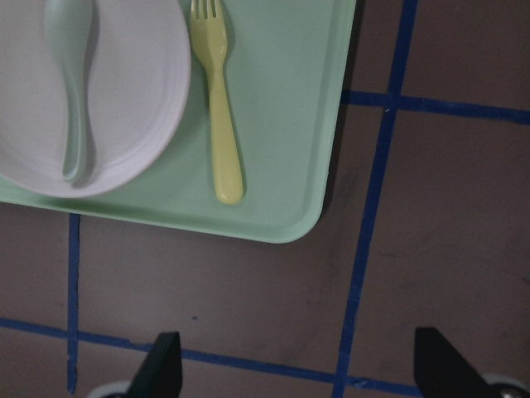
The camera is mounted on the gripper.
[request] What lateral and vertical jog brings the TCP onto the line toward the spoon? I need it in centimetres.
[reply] Left by 15.5 cm, then up by 17.5 cm.
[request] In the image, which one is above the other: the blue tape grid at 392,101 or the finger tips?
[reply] The blue tape grid at 392,101.
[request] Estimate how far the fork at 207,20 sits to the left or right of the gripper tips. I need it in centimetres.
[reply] Left by 5.6 cm.
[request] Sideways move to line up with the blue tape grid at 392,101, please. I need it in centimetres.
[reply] Right by 7.8 cm.
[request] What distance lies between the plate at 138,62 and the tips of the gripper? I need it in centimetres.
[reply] About 23.2 cm.
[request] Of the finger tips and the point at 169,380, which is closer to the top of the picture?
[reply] The finger tips.
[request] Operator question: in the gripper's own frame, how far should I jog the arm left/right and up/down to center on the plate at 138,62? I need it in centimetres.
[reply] Left by 11.0 cm, then up by 14.7 cm.
